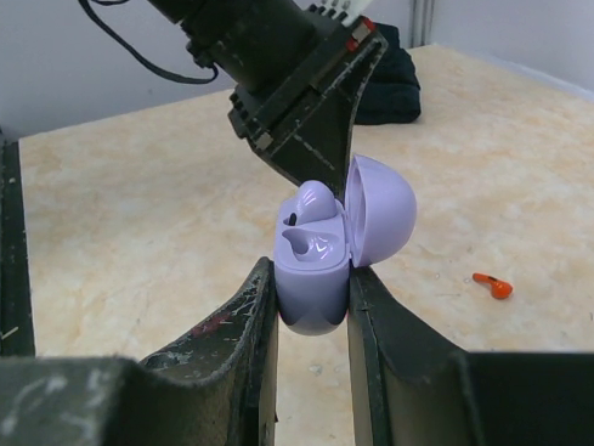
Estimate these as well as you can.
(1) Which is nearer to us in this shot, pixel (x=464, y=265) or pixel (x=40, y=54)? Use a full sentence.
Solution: Of pixel (x=464, y=265) and pixel (x=40, y=54), the camera is closer to pixel (x=464, y=265).
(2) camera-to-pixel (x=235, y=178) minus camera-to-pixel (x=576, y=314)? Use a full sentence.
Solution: Compared with pixel (x=576, y=314), pixel (x=235, y=178) is farther from the lens by 187 millimetres.
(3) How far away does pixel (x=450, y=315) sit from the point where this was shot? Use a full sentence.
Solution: Looking through the camera, pixel (x=450, y=315) is about 348 millimetres away.
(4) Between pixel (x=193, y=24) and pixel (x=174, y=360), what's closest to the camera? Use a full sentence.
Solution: Between pixel (x=193, y=24) and pixel (x=174, y=360), the lens is nearest to pixel (x=174, y=360).
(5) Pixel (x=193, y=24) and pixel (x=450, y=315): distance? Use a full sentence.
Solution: The straight-line distance between pixel (x=193, y=24) and pixel (x=450, y=315) is 260 millimetres.
